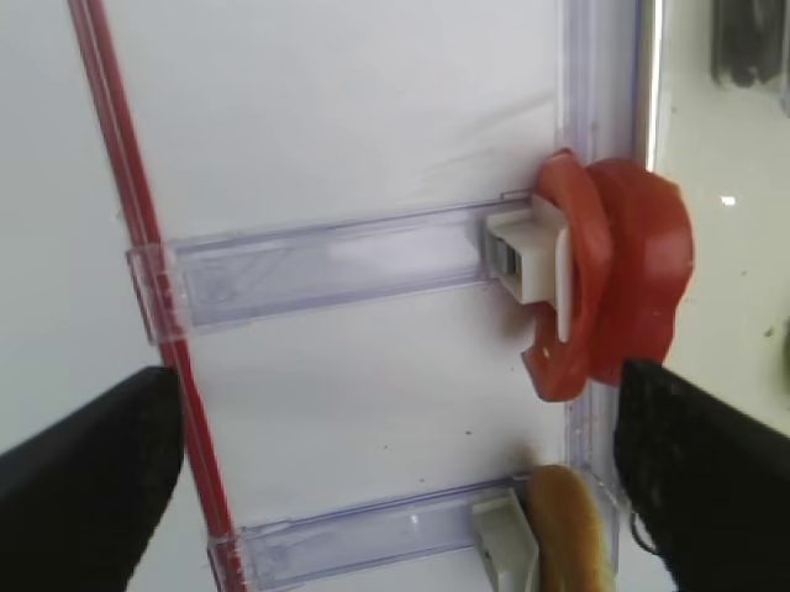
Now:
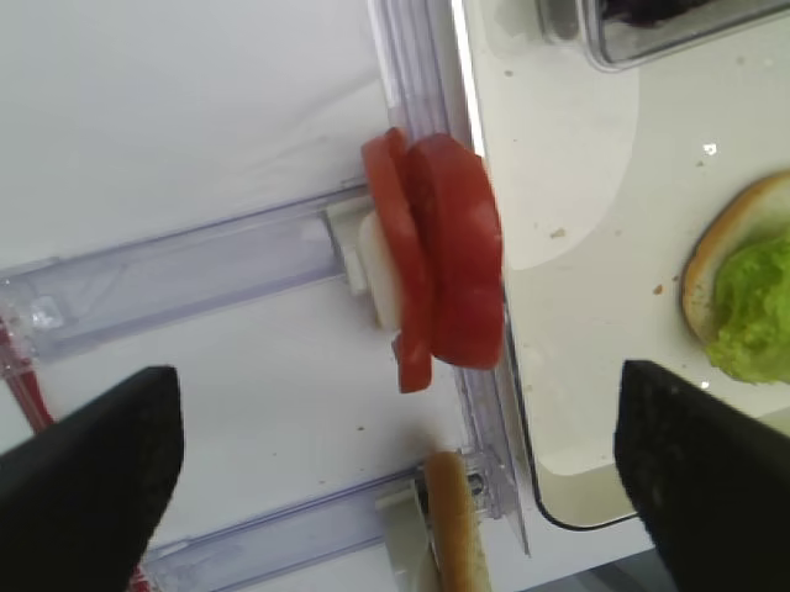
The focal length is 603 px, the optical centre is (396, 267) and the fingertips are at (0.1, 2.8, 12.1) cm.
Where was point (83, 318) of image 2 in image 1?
[242, 294]
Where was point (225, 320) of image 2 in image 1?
[366, 313]
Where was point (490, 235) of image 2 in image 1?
[681, 260]
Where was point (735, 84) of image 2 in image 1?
out of view
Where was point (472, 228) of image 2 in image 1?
[662, 252]
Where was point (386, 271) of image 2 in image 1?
[568, 283]
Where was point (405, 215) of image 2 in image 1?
[603, 231]
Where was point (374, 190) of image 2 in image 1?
[569, 204]
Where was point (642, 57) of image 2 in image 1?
out of view
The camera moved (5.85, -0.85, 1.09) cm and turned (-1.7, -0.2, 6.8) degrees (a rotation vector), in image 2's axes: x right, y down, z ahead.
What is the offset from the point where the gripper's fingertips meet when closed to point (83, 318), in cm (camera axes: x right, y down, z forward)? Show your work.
Same point in image 1: (242, 294)
Lens distortion: small
Corrected for the turn = (242, 294) rotated by (1.7, 0.2, -6.8) degrees = (248, 294)
Shift in x = 248 − 83 = 165 px
Pixels from centre = 248 − 396 = -148 px
Depth = (focal length × move right − pixels from centre × move ahead) / shift = (603 × 5.85 − (-148) × 1.09) / 165 = (3527.55 − (-161.32)) / 165 = 3688.87 / 165 = 22.4 cm
Right of the camera = (x − centre x) × depth / focal length = (83 − 396) × 22.4 / 603 = -11.6 cm
Down from the camera = (y − centre y) × depth / focal length = (318 − 267) × 22.4 / 603 = 1.9 cm
From the fingertips = (right, down, depth) − fingertips = (-11.6, 1.9, 22.4) − (0.1, 2.8, 12.1) = (-11.7, -0.9, 10.3) cm
Would closing now pinch that exact spot? no
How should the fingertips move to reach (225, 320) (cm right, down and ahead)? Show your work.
Same point in image 1: (366, 313)
Lens distortion: small
Corrected for the turn = (366, 313) rotated by (1.7, 0.2, -6.8) degrees = (373, 298)
Shift in x = 373 − 225 = 148 px
Pixels from centre = 373 − 396 = -23 px
Depth = (focal length × move right − pixels from centre × move ahead) / shift = (603 × 5.85 − (-23) × 1.09) / 148 = (3527.55 − (-25.07)) / 148 = 3552.62 / 148 = 24.0 cm
Right of the camera = (x − centre x) × depth / focal length = (225 − 396) × 24.0 / 603 = -6.8 cm
Down from the camera = (y − centre y) × depth / focal length = (320 − 267) × 24.0 / 603 = 2.1 cm
From the fingertips = (right, down, depth) − fingertips = (-6.8, 2.1, 24.0) − (0.1, 2.8, 12.1) = (-6.9, -0.7, 11.9) cm
Would closing now pinch that exact spot? no
